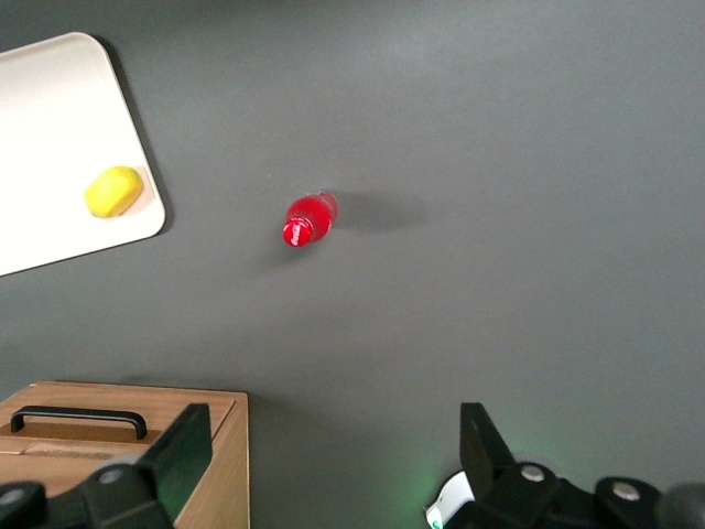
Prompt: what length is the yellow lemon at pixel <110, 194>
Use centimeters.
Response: 7.9 cm

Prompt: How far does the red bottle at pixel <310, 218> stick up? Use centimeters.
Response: 16.6 cm

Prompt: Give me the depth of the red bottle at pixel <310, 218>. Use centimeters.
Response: 44.2 cm

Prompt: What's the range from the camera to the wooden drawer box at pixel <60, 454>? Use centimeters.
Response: 50.0 cm

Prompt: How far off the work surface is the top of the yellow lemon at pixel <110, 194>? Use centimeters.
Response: 3.8 cm

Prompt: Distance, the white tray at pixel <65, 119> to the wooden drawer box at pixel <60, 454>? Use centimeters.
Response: 42.3 cm

